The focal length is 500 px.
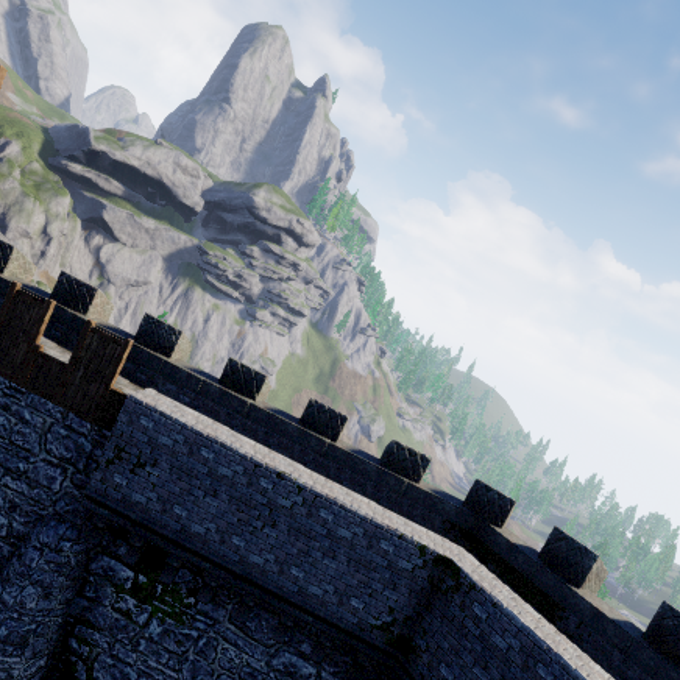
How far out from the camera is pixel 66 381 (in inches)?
481

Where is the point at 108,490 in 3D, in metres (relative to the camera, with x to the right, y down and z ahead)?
(-5.31, 3.53, 11.68)

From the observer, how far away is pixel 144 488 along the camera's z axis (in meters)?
11.6

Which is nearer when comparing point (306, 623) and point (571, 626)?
point (306, 623)

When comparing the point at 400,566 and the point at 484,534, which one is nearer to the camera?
the point at 400,566

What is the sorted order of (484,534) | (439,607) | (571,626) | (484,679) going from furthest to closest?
(484,534), (571,626), (439,607), (484,679)

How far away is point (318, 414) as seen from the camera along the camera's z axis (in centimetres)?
1540

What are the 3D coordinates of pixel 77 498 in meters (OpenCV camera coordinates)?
(-6.33, 3.90, 12.30)

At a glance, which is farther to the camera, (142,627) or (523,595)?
(523,595)

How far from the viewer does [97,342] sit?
39.9 feet

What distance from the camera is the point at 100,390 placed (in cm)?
1216

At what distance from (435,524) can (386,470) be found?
2.28 meters

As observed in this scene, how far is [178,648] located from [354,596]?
474 centimetres

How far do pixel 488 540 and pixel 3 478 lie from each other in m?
13.0

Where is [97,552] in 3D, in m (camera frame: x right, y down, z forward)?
(-5.87, 5.25, 12.24)

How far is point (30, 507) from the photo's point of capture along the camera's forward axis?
490 inches

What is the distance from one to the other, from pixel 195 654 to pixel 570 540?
10029mm

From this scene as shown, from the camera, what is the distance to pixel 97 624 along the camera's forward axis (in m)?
12.2

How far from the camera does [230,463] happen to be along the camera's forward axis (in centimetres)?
1128

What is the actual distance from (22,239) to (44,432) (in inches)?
2974

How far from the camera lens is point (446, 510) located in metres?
14.7

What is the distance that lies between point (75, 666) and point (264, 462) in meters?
7.35

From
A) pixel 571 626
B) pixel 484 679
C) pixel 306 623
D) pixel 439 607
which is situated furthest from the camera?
pixel 571 626
